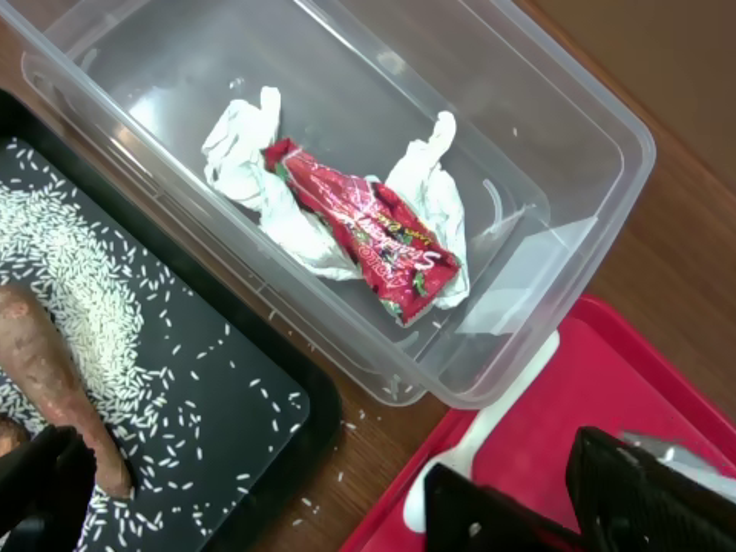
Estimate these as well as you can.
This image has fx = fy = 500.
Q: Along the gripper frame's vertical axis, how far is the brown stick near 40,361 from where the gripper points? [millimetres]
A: Shift 75 millimeters down.
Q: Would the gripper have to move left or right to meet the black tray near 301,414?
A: I'd say left.
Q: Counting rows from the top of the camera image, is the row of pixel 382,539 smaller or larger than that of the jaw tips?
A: The row number is larger for pixel 382,539.
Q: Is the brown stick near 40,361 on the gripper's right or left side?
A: That's left.
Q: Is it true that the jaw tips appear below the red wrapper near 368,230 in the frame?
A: Yes.
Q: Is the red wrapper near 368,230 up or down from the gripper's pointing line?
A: Move down.
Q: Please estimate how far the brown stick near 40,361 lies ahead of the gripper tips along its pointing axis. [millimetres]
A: Still 135 millimeters.
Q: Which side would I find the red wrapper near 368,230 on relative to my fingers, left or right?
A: My answer: right.
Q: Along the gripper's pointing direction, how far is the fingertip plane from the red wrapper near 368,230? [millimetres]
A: That'd be 211 millimeters.
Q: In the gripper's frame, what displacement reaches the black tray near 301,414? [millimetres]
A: You'd move 17 millimeters left, 131 millimeters down and 160 millimeters forward.
